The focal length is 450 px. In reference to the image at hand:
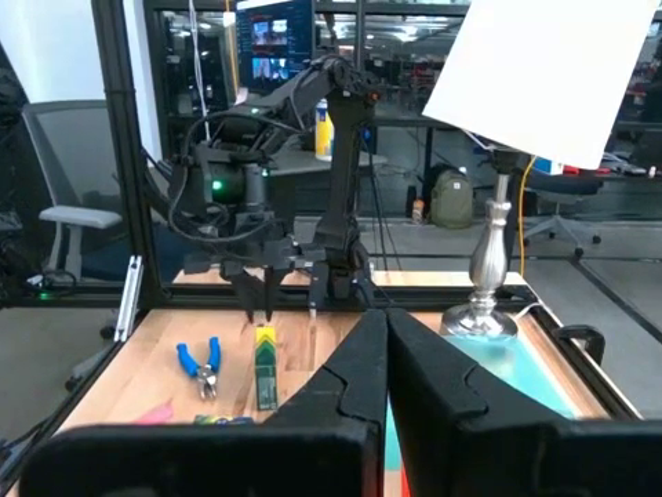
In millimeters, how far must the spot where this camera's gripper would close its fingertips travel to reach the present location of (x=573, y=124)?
477

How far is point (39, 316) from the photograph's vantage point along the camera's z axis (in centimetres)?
239.0

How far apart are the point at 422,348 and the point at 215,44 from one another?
144.31 inches

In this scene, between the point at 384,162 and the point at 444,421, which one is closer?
the point at 444,421

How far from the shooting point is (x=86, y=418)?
581 millimetres

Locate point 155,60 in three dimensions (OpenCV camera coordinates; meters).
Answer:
(-1.321, -1.418, 3.403)

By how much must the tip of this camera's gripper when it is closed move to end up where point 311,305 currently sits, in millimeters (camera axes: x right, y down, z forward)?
(-50, 86, 718)

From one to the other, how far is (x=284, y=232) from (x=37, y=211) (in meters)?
1.405

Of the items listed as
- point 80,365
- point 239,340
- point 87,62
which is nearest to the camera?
point 239,340

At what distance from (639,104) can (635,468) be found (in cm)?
408.5

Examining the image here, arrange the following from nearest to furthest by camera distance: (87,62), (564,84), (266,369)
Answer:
(564,84) < (266,369) < (87,62)

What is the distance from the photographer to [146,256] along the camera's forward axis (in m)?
0.806

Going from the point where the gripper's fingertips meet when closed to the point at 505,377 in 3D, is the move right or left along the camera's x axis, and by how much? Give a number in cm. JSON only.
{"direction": "right", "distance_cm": 23.8}

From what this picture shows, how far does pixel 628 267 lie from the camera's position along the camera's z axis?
279.5 cm

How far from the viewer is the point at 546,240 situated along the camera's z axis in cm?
322.2

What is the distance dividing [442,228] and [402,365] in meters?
3.610

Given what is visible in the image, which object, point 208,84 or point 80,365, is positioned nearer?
point 80,365

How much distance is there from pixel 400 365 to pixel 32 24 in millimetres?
3057

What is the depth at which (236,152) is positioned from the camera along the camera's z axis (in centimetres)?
52.8

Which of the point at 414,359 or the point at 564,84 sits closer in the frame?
the point at 414,359

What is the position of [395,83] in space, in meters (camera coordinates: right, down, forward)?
(0.486, -1.238, 3.343)

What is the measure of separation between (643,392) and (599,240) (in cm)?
176.1

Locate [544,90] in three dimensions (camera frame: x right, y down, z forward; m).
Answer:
(0.246, -0.182, 0.506)

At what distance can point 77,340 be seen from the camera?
85.74 inches

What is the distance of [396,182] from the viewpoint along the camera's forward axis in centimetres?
374.3

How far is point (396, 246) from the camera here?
3199 millimetres

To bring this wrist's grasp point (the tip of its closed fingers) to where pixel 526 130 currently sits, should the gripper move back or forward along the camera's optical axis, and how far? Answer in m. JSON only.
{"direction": "forward", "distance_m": 0.397}
